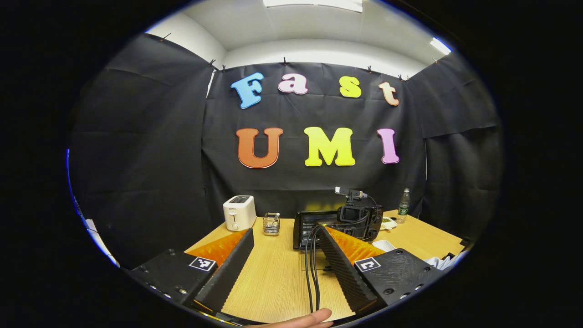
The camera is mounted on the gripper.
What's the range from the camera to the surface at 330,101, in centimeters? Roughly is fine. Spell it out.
Ninety-one centimetres.

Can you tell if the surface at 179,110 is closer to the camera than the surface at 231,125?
Yes.

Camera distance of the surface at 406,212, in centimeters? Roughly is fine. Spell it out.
Fifty-two centimetres.

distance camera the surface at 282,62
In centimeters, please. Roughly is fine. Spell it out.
Ninety-four centimetres.

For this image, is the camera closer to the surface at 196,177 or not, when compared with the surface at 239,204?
No.

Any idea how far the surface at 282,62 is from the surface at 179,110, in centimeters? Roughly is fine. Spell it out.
Ninety-three centimetres.

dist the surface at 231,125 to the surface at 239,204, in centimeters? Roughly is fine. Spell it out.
Sixty centimetres.

